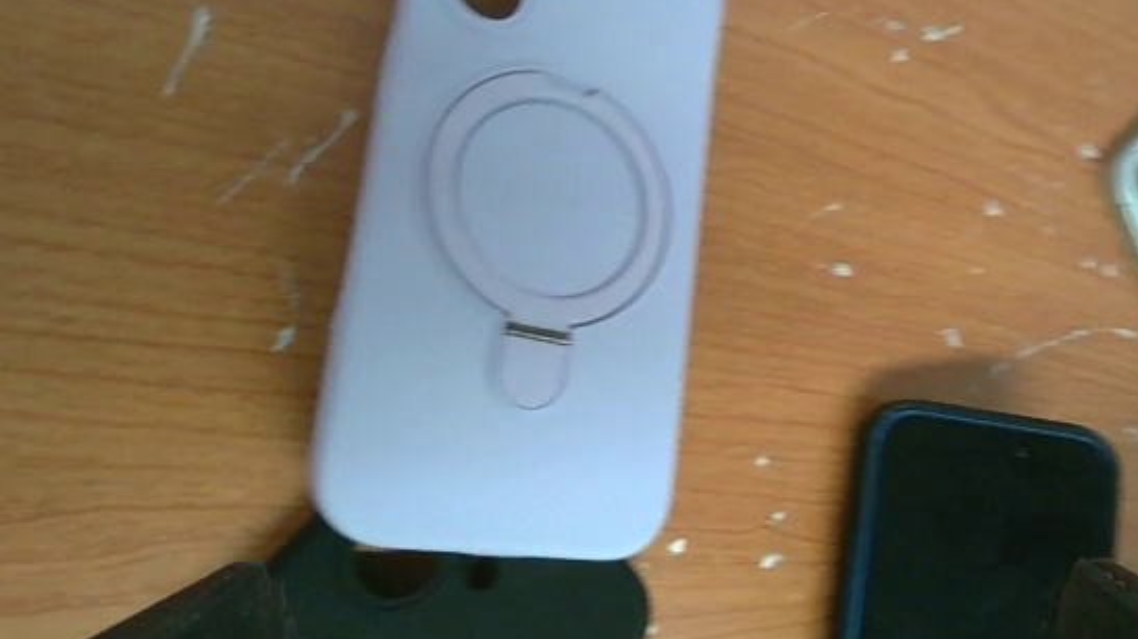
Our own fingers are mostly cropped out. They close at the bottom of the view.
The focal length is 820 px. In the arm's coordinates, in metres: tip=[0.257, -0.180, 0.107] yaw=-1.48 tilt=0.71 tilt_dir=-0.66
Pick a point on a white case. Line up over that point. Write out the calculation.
White case: pixel (502, 400)
Spot straight below the gripper: (481, 515)
Error right in the picture ≈ 0.004 m
Error up in the picture ≈ 0.023 m
Picture right, in the arm's axes = (cos(yaw), sin(yaw)) = (cos(-1.48), sin(-1.48)) = (0.091, -0.996)
Picture up, in the arm's axes = (-sin(yaw), cos(yaw)) = (0.996, 0.091)
Move = error right * picture right + error up * picture up = 0.004 * (0.091, -0.996) + 0.023 * (0.996, 0.091) = (0.023, -0.002) m
New position = tip + move = (0.257, -0.180) + (0.023, -0.002) = (0.280, -0.182) m
Distance to move = sqrt(0.023^2 + (-0.002)^2) = 0.023 m
Lined up to begin with (within 0.02 m)? 0.023 >= 0.02, so no
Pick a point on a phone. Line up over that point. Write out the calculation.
Phone: pixel (978, 508)
Spot straight below the gripper: (481, 515)
Error right in the picture ≈ 0.153 m
Error up in the picture ≈ -0.014 m
Picture right, in the arm's axes = (cos(yaw), sin(yaw)) = (cos(-1.48), sin(-1.48)) = (0.091, -0.996)
Picture up, in the arm's axes = (-sin(yaw), cos(yaw)) = (0.996, 0.091)
Move = error right * picture right + error up * picture up = 0.153 * (0.091, -0.996) + (-0.014) * (0.996, 0.091) = (0.000, -0.154) m
New position = tip + move = (0.257, -0.180) + (0.000, -0.154) = (0.257, -0.334) m
Distance to move = sqrt(0.000^2 + (-0.154)^2) = 0.154 m
Lined up to begin with (within 0.02 m)? 0.154 >= 0.02, so no
